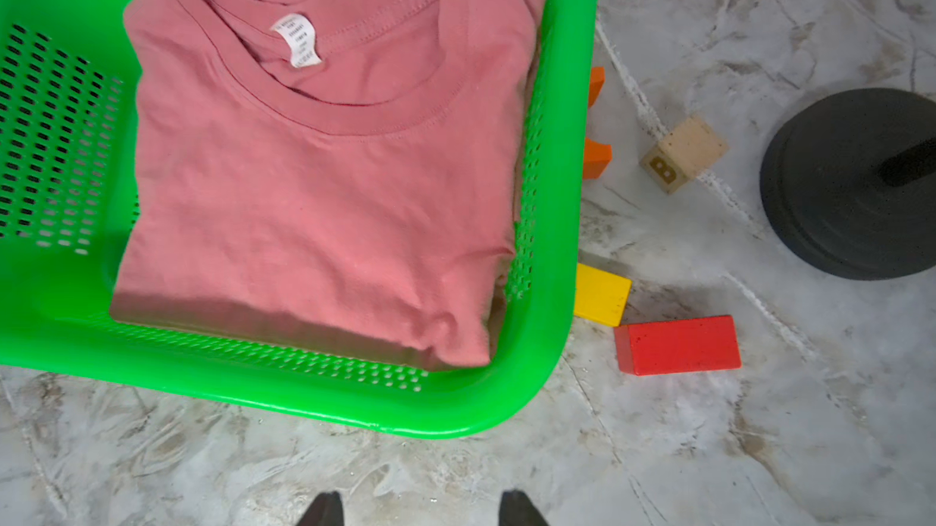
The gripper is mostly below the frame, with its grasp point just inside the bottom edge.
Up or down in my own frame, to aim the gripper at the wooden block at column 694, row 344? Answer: Down
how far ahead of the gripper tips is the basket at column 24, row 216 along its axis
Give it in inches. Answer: About 7.7 in
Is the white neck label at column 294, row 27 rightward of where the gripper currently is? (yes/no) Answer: No
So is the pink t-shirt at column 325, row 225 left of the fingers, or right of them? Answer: Left
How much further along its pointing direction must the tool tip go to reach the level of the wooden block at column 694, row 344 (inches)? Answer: About 5.1 in
